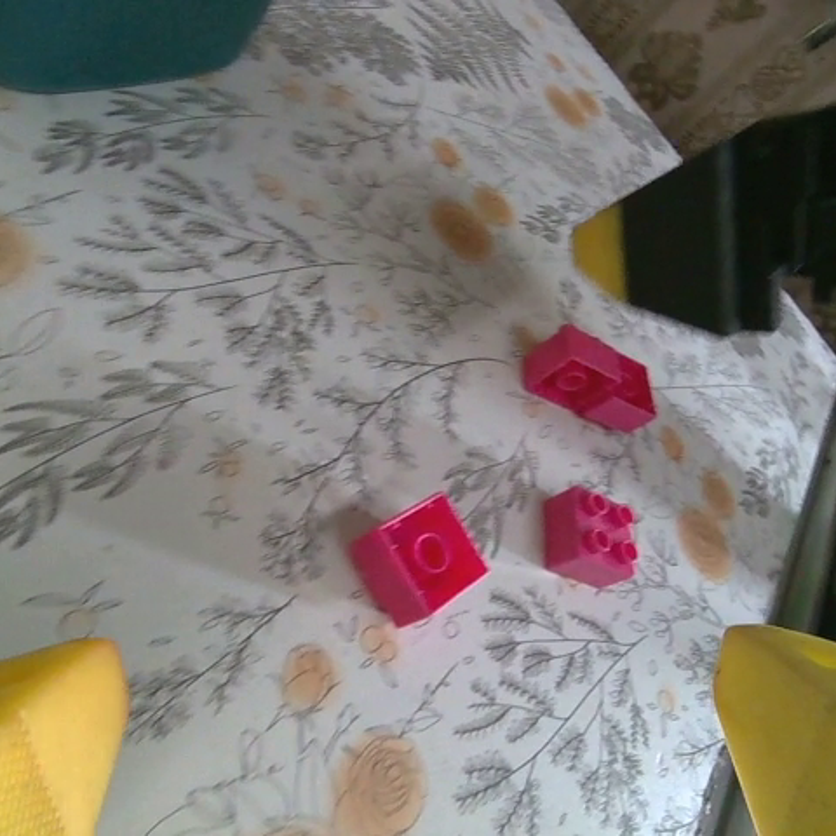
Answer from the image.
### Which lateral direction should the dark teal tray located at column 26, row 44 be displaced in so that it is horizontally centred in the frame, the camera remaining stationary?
right

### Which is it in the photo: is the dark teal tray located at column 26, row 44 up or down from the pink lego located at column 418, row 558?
up

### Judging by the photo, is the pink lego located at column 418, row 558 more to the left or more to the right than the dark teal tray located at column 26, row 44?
right

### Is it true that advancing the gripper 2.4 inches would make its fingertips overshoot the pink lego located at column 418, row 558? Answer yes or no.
no

